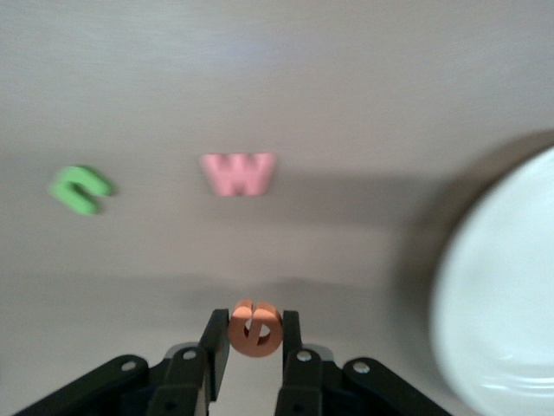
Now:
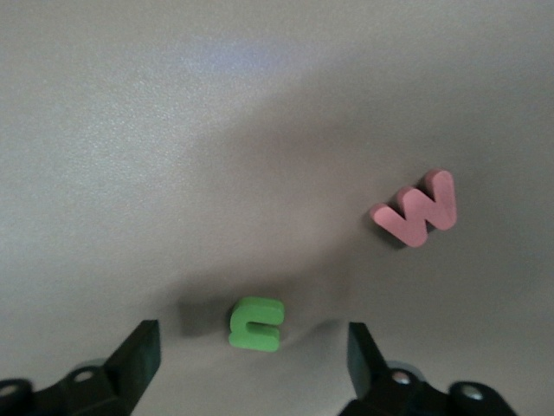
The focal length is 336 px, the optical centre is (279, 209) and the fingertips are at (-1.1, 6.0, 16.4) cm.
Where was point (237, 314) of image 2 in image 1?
[61, 172]
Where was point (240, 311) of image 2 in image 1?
[64, 171]
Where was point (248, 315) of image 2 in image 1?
[70, 176]
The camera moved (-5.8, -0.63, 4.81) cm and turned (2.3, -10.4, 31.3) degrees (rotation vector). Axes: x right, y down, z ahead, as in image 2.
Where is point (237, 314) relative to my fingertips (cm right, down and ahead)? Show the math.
Same point in image 1: (61, 172)
Lens distortion: small
Corrected for the turn = (61, 172) rotated by (-2.3, 10.4, -31.3) degrees = (151, 280)
Shift in x = 151 - 237 = -86 px
Pixels from centre = 151 - 279 = -128 px
Depth = (focal length * move right - pixels from centre * move ahead) / shift = (336 * (-5.8) - (-128) * 4.81) / (-86) = (-1948.8 - (-615.68)) / (-86) = -1333.12 / (-86) = 15.5 cm
Right of the camera = (x - centre x) * depth / focal length = (237 - 279) * 15.5 / 336 = -1.9 cm
Down from the camera = (y - centre y) * depth / focal length = (314 - 209) * 15.5 / 336 = 4.8 cm
Offset = (right, down, depth) - fingertips = (-1.9, 4.8, 15.5) - (-1.1, 6.0, 16.4) = (-0.8, -1.2, -0.9) cm
Between the fingers? maybe
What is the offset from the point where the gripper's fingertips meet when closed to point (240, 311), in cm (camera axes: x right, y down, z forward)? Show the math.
Same point in image 1: (64, 171)
Lens distortion: small
Corrected for the turn = (64, 171) rotated by (-2.3, 10.4, -31.3) degrees = (153, 278)
Shift in x = 153 - 240 = -87 px
Pixels from centre = 153 - 279 = -126 px
Depth = (focal length * move right - pixels from centre * move ahead) / shift = (336 * (-5.8) - (-126) * 4.81) / (-87) = (-1948.8 - (-606.06)) / (-87) = -1342.74 / (-87) = 15.4 cm
Right of the camera = (x - centre x) * depth / focal length = (240 - 279) * 15.4 / 336 = -1.8 cm
Down from the camera = (y - centre y) * depth / focal length = (311 - 209) * 15.4 / 336 = 4.7 cm
Offset = (right, down, depth) - fingertips = (-1.8, 4.7, 15.4) - (-1.1, 6.0, 16.4) = (-0.7, -1.3, -1.0) cm
Between the fingers? maybe
